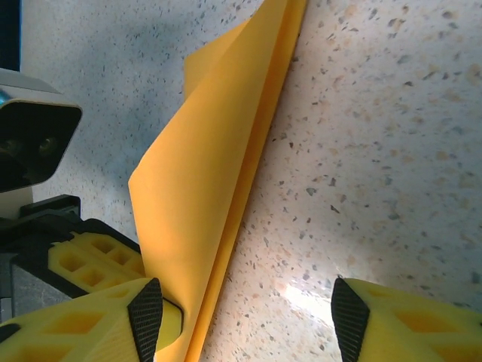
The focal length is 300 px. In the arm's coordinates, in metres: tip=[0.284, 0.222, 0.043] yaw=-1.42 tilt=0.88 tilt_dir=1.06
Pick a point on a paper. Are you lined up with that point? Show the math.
Paper: pixel (211, 173)
Spot straight below the gripper: (307, 271)
Gap right in the image: about -0.022 m
Gap up in the image: about 0.040 m
Image right, in the arm's axes = (cos(yaw), sin(yaw)) = (cos(-1.42), sin(-1.42)) = (0.150, -0.989)
Image up, in the arm's axes = (-sin(yaw), cos(yaw)) = (0.989, 0.150)
Move = gap right * image right + gap up * image up = -0.022 * (0.150, -0.989) + 0.040 * (0.989, 0.150) = (0.036, 0.028) m
New position = tip + move = (0.284, 0.222) + (0.036, 0.028) = (0.320, 0.250) m
Length of the move = sqrt(0.036^2 + 0.028^2) = 0.046 m
Lined up (within 0.02 m)? 0.046 >= 0.02, so no
